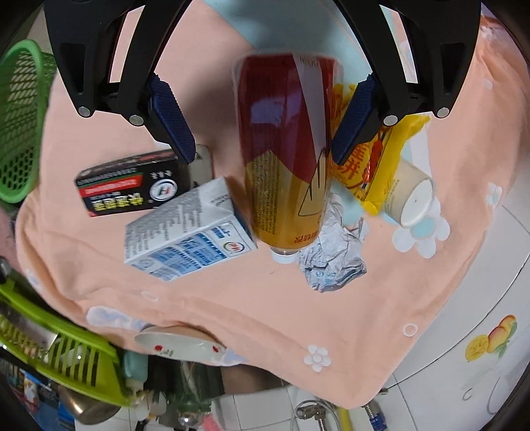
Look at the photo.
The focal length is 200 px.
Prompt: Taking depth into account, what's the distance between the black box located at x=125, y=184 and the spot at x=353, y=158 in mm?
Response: 191 millimeters

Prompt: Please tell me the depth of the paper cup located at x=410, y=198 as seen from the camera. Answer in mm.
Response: 137 millimeters

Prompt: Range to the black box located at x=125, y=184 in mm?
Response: 142 millimeters

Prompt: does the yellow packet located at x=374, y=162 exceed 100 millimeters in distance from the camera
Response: yes

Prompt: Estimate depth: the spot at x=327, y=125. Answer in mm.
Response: 103 millimeters

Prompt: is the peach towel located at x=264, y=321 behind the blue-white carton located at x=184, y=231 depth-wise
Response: yes

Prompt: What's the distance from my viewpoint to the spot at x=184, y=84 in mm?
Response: 128 millimeters

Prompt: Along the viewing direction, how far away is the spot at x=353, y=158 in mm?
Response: 151 millimeters

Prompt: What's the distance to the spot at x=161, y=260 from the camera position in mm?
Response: 156 millimeters

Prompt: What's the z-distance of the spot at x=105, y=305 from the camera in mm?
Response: 237 millimeters

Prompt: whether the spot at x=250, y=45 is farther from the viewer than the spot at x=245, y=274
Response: no

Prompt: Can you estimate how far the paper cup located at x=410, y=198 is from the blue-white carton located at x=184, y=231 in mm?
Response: 179 millimeters

